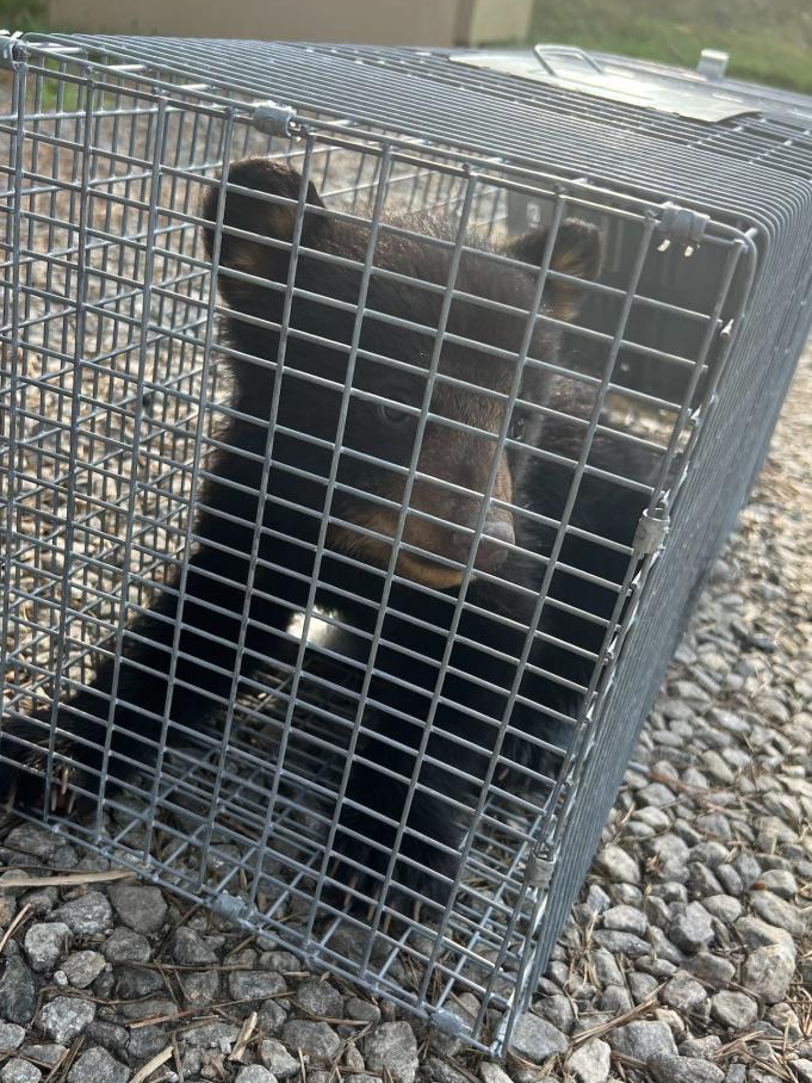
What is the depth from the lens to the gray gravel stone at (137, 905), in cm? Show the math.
Opposite edges: (111, 905), (168, 905)
Actual size across the line of sight ~ 2.4 cm
Size in the image = 168 - 111 = 57 px
Focal length ~ 1110 px
Depth = focal length * actual size / size in the image = 1110 * 2.4 / 57 = 46.7 cm
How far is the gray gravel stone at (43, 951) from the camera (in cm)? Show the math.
Opposite edges: (45, 921), (45, 974)
Actual size across the line of sight ~ 2.1 cm
Size in the image = 974 - 921 = 53 px
Depth = focal length * actual size / size in the image = 1110 * 2.1 / 53 = 44.0 cm
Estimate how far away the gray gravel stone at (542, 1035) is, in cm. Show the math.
Opposite edges: (515, 1023), (567, 1050)
Actual size across the line of sight ~ 2.3 cm
Size in the image = sqrt((567 - 515)**2 + (1050 - 1023)**2) = 59 px
Depth = focal length * actual size / size in the image = 1110 * 2.3 / 59 = 43.3 cm
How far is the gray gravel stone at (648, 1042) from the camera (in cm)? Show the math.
Opposite edges: (610, 1041), (675, 1041)
Actual size across the line of sight ~ 2.7 cm
Size in the image = 675 - 610 = 65 px
Depth = focal length * actual size / size in the image = 1110 * 2.7 / 65 = 46.1 cm
